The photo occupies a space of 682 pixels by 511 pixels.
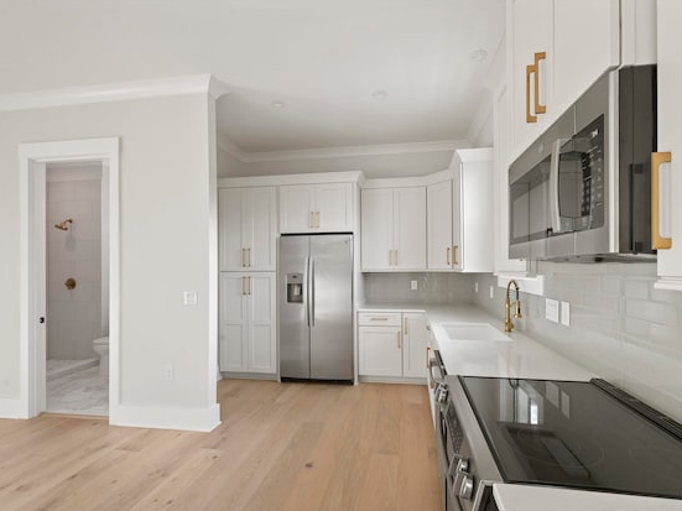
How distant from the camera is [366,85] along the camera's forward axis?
3056 millimetres

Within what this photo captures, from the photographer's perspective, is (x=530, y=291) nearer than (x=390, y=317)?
Yes

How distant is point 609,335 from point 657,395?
305 mm

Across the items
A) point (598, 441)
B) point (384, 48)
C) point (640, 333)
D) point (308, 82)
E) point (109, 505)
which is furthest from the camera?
point (308, 82)

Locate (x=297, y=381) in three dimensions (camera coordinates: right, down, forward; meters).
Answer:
(-0.48, 1.42, 4.20)

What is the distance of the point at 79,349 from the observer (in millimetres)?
5179

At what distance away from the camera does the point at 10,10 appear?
2200mm

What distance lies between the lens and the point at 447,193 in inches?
151

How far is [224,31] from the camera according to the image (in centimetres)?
237

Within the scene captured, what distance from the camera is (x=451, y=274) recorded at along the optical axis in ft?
14.6

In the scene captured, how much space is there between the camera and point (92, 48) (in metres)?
2.60

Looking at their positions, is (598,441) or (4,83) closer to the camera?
(598,441)

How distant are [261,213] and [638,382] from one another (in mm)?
3817

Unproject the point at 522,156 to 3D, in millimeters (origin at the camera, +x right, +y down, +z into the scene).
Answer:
(627, -340, 1254)

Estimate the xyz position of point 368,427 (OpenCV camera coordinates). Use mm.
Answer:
(220, 1367, 2942)

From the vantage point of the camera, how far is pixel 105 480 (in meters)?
2.31

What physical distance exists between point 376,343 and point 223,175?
2.74 meters

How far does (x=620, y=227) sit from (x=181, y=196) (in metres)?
2.98

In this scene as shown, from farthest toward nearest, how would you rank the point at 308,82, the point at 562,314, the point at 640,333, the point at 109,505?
1. the point at 308,82
2. the point at 109,505
3. the point at 562,314
4. the point at 640,333

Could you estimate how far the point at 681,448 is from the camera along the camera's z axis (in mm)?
825

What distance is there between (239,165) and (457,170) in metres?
2.93

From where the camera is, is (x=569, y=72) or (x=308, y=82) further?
(x=308, y=82)

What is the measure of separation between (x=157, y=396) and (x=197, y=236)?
1.31 m
